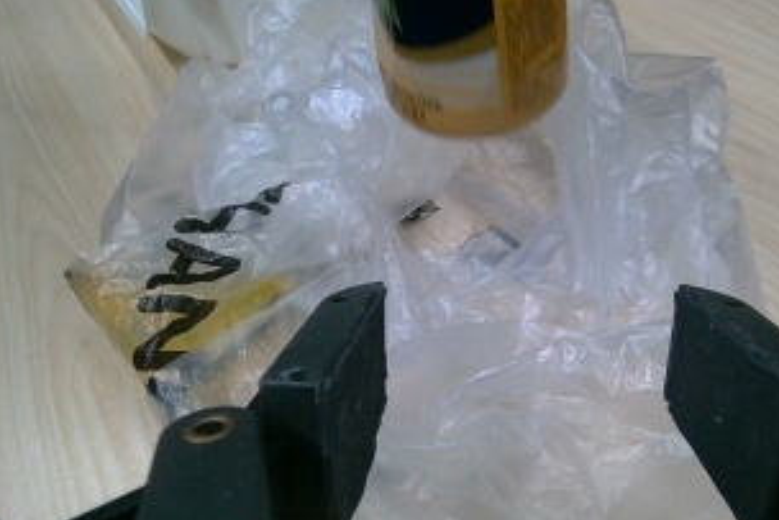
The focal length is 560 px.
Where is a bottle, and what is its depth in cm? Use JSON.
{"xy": [472, 29], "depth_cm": 15.1}
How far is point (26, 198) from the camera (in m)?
0.27
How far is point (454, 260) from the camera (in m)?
0.23
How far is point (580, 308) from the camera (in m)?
0.21
